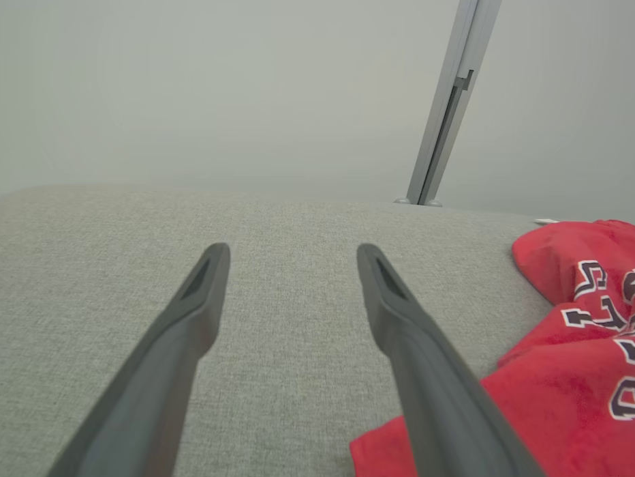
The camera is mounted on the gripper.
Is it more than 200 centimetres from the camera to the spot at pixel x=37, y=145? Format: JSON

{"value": false}

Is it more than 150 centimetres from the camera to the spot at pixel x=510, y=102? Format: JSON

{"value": false}

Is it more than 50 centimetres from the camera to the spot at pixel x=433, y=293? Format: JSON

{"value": false}

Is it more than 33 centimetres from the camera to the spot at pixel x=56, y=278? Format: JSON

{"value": false}

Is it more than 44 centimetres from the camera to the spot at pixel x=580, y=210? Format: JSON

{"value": true}

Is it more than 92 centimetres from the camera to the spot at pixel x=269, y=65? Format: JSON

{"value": false}

